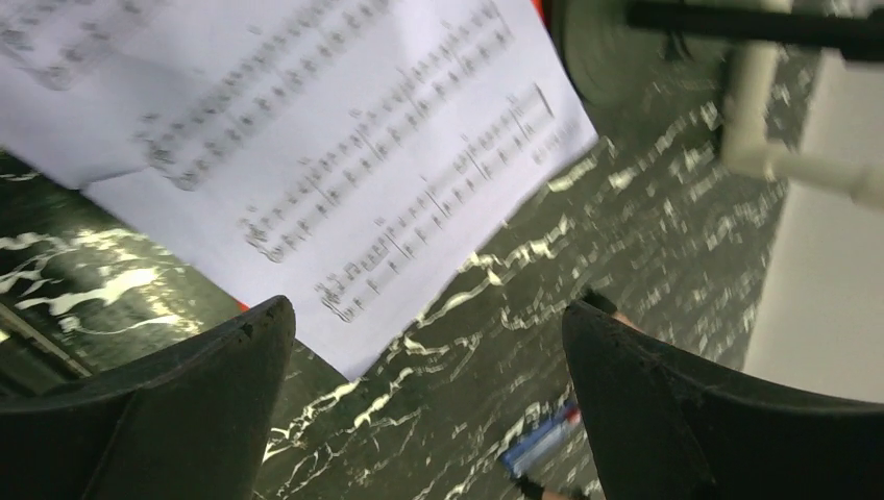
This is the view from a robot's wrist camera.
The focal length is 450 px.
How much more forward travel do the fingers need to be level with the white music sheet at pixel (x=320, y=138)? A rough figure will do. Write numbers in words. nine centimetres
What lateral offset separates the white music sheet at pixel (x=320, y=138) from the gripper's fingertips? A rough figure will do. Write numbers in words. five centimetres to the left
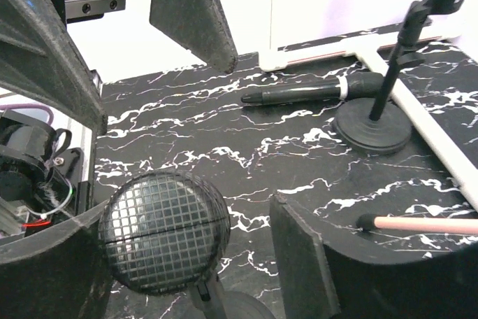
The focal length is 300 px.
How much more forward travel do the fingers need to be level with the black microphone at pixel (x=358, y=85)? A rough figure will do. Write numbers in words. thirty-three centimetres
What lateral offset separates the black microphone at pixel (x=358, y=85) from the gripper's fingertips? A rough figure will do. Write numbers in words. twenty-four centimetres to the right
